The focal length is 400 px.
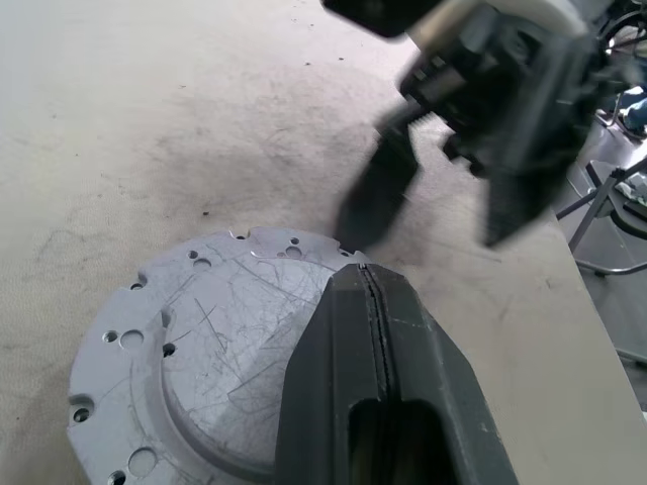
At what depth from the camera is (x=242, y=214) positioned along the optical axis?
16.2 centimetres

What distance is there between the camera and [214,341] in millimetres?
93

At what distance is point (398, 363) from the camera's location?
6.1 centimetres

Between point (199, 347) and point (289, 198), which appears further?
point (289, 198)

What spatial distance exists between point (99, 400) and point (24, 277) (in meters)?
0.062

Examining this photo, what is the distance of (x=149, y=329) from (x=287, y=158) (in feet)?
0.407

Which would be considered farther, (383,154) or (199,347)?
(383,154)

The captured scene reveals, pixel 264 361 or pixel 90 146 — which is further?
pixel 90 146

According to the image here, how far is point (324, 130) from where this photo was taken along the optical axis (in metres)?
0.225

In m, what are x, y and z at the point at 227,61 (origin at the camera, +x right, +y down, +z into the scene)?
(-0.063, -0.120, 0.256)

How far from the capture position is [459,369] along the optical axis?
64 mm

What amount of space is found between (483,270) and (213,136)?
143 mm

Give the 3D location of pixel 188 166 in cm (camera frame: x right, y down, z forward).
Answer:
(-6.0, -3.5, 17.5)

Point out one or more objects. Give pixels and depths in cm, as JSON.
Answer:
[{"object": "flat grey lid", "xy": [202, 344], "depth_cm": 9.2}]

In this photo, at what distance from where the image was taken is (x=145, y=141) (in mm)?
179

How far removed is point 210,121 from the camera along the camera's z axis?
0.666 ft

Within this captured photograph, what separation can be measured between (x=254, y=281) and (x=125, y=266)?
52 mm

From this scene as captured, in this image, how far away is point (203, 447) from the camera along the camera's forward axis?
0.260ft
